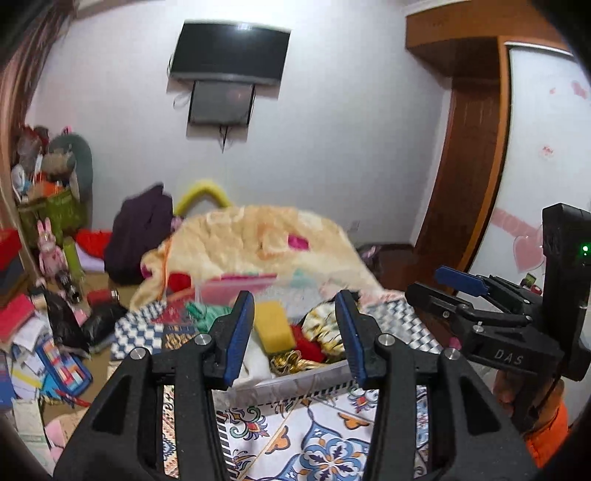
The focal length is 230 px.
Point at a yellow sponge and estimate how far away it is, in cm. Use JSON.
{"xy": [275, 326], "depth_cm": 21.9}
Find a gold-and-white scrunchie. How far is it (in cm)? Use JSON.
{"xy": [325, 329], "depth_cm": 25.3}
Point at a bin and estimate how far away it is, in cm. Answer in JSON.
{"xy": [277, 385], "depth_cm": 18.9}
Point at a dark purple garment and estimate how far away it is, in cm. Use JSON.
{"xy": [140, 233], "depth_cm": 67.0}
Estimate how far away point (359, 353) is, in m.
0.074
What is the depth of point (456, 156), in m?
1.690
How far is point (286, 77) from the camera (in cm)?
126.6
